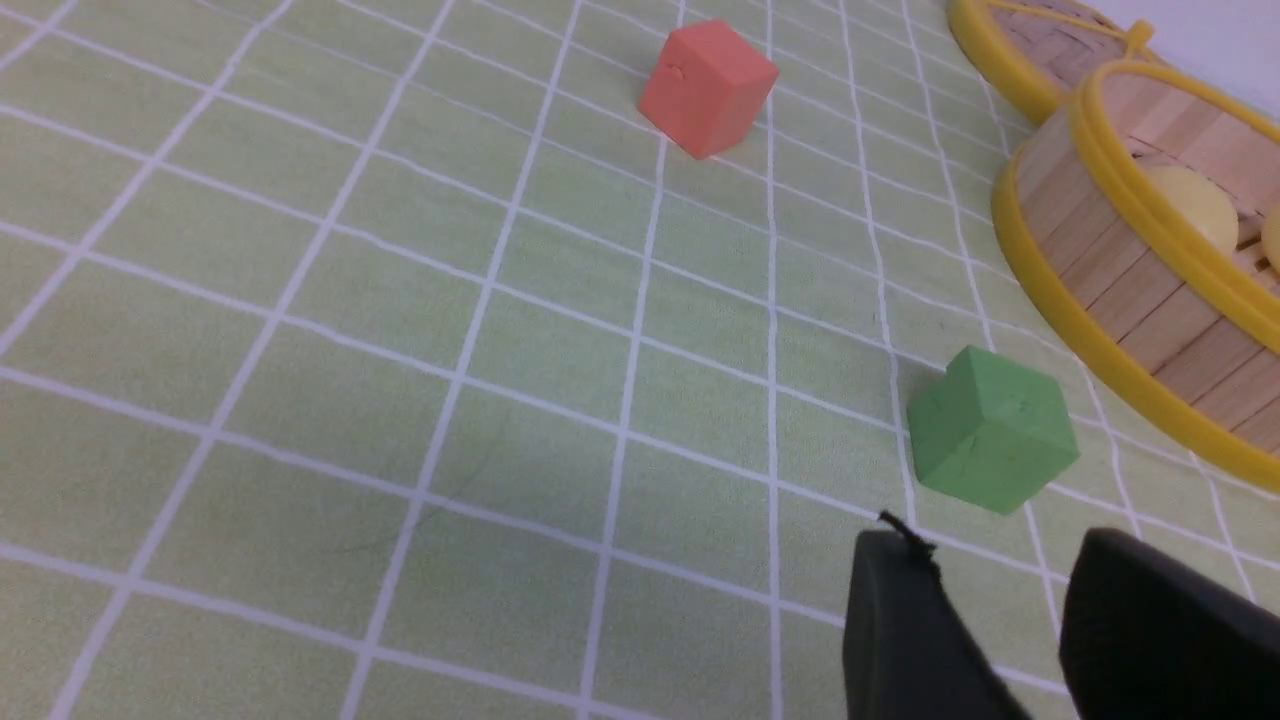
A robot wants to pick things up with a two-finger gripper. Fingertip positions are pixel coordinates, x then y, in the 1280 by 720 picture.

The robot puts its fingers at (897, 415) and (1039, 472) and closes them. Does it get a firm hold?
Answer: Yes

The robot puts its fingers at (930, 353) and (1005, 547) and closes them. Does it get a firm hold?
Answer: Yes

